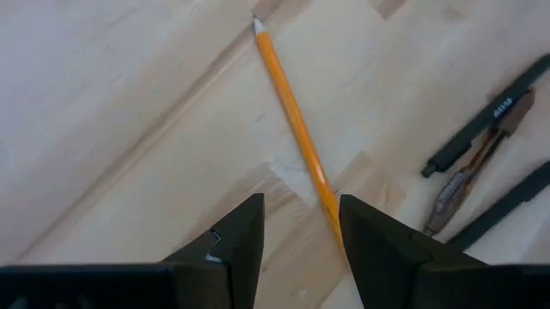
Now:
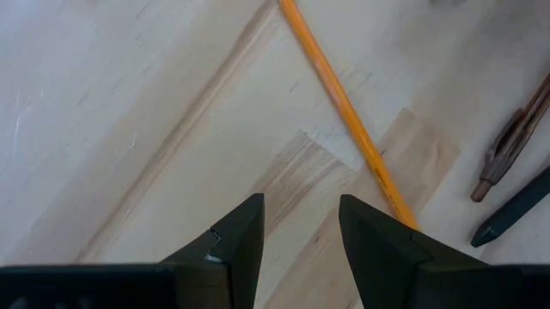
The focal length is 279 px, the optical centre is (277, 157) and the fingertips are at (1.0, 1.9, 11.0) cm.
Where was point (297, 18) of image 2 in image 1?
[271, 55]
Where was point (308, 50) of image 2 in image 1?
[278, 85]
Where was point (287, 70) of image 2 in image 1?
[255, 101]
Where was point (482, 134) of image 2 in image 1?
[429, 185]
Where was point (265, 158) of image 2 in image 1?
[225, 183]
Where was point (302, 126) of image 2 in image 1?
[263, 157]
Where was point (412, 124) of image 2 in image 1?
[367, 167]
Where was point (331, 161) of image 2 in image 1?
[288, 194]
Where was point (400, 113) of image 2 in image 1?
[357, 155]
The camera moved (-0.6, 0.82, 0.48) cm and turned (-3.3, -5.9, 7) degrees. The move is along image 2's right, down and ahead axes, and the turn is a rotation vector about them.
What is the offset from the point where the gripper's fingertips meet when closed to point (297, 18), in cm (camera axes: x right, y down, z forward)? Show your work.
Same point in image 1: (271, 55)
Lens distortion: small
Corrected for the turn = (271, 55) rotated by (3.3, 5.9, -7) degrees = (286, 36)
Shift in y = 36 - 18 = 18 px
Pixels from centre = 36 - 157 = -121 px
Depth = (focal length * move down - pixels from centre * move ahead) / shift = (279 * 0.82 - (-121) * 0.48) / 18 = (228.78 - (-58.08)) / 18 = 286.86 / 18 = 15.9 cm
Right of the camera = (x - centre x) * depth / focal length = (297 - 277) * 15.9 / 279 = 1.1 cm
Down from the camera = (y - centre y) * depth / focal length = (18 - 157) * 15.9 / 279 = -7.9 cm
From the fingertips = (right, down, depth) - fingertips = (1.1, -7.9, 15.9) - (1.0, 1.9, 11.0) = (0.1, -9.8, 4.9) cm
Between the fingers? no
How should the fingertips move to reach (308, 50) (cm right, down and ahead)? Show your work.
Same point in image 1: (278, 85)
Lens distortion: small
Corrected for the turn = (278, 85) rotated by (3.3, 5.9, -7) degrees = (297, 66)
Shift in y = 66 - 50 = 16 px
Pixels from centre = 66 - 157 = -91 px
Depth = (focal length * move down - pixels from centre * move ahead) / shift = (279 * 0.82 - (-91) * 0.48) / 16 = (228.78 - (-43.68)) / 16 = 272.46 / 16 = 17.0 cm
Right of the camera = (x - centre x) * depth / focal length = (308 - 277) * 17.0 / 279 = 1.9 cm
Down from the camera = (y - centre y) * depth / focal length = (50 - 157) * 17.0 / 279 = -6.5 cm
From the fingertips = (right, down, depth) - fingertips = (1.9, -6.5, 17.0) - (1.0, 1.9, 11.0) = (0.9, -8.4, 6.0) cm
Between the fingers? no
